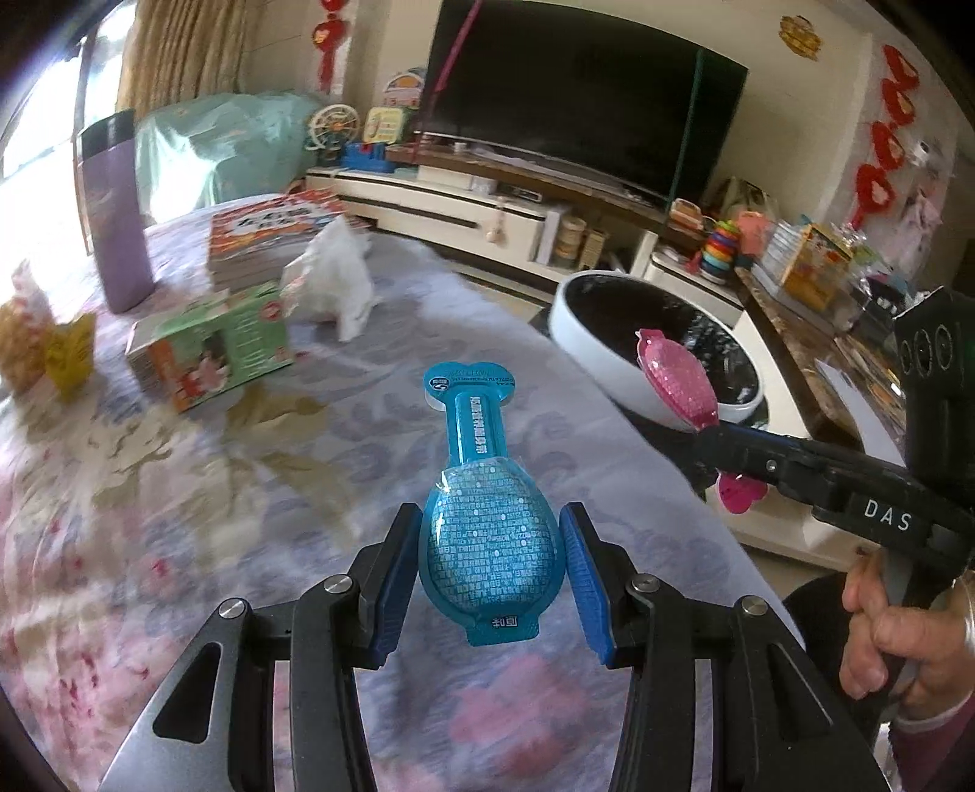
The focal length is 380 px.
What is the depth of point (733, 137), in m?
0.922
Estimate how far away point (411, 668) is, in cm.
11.3
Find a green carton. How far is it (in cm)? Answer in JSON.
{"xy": [214, 348], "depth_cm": 16.1}
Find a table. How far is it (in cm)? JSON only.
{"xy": [183, 488], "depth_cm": 13.1}
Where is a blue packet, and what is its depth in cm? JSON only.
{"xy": [485, 488], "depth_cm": 11.1}
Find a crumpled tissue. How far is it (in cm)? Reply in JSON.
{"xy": [336, 287], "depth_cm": 21.0}
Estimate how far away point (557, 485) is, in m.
0.182
